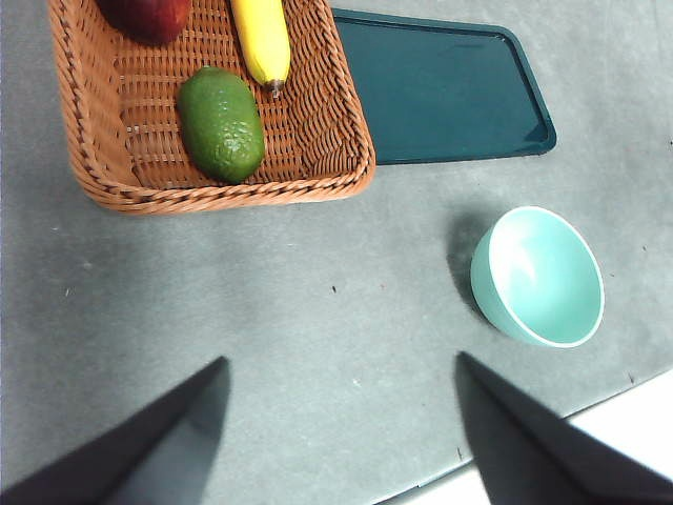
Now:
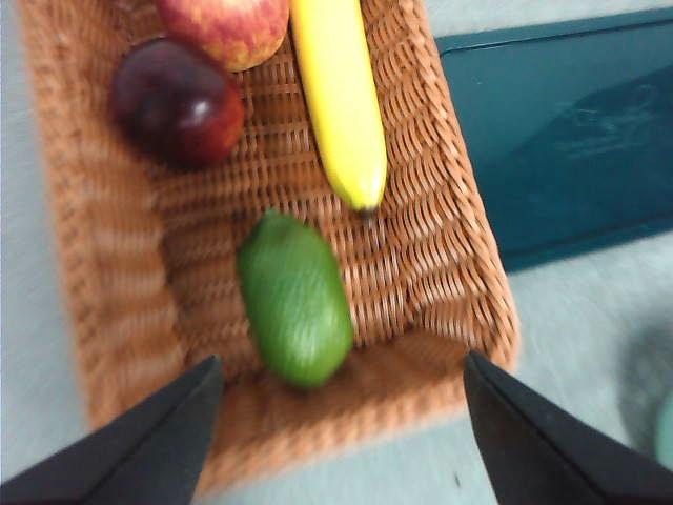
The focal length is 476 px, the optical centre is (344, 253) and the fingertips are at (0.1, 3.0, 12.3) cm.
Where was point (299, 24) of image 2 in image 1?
out of view
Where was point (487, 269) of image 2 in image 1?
[356, 119]
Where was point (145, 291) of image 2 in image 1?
[108, 107]
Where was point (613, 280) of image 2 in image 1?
[444, 180]
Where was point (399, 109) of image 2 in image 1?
[299, 30]
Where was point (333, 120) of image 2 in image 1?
[254, 22]
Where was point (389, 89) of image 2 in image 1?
[293, 19]
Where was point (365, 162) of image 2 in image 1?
[275, 51]
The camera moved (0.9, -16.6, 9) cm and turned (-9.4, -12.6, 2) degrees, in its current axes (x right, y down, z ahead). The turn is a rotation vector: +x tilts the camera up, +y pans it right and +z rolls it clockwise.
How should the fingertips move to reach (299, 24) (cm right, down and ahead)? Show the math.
Same point in image 1: out of view, so can't triangulate
Estimated depth: about 26.6 cm
Right of the camera = (x - centre x) * depth / focal length = (299 - 344) * 26.6 / 476 = -2.5 cm
Down from the camera = (y - centre y) * depth / focal length = (24 - 253) * 26.6 / 476 = -12.8 cm
Offset = (right, down, depth) - fingertips = (-2.5, -12.8, 26.6) - (0.1, 3.0, 12.3) = (-2.6, -15.8, 14.3) cm
Between the fingers? no
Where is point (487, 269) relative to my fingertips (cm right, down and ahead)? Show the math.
Same point in image 1: (356, 119)
Lens distortion: small
With the camera's turn undone = (356, 119) rotated by (9.4, 12.6, -2) degrees = (461, 22)
Shift in y = 22 - 269 = -247 px
Pixels from centre = 22 - 253 = -231 px
Depth = (focal length * move down - pixels from centre * move ahead) / shift = (476 * (-16.6) - (-231) * 9) / (-247) = (-7901.6 - (-2079)) / (-247) = -5822.6 / (-247) = 23.6 cm
Right of the camera = (x - centre x) * depth / focal length = (487 - 344) * 23.6 / 476 = 7.1 cm
Down from the camera = (y - centre y) * depth / focal length = (269 - 253) * 23.6 / 476 = 0.8 cm
Offset = (right, down, depth) - fingertips = (7.1, 0.8, 23.6) - (0.1, 3.0, 12.3) = (7.0, -2.2, 11.3) cm
Between the fingers? no
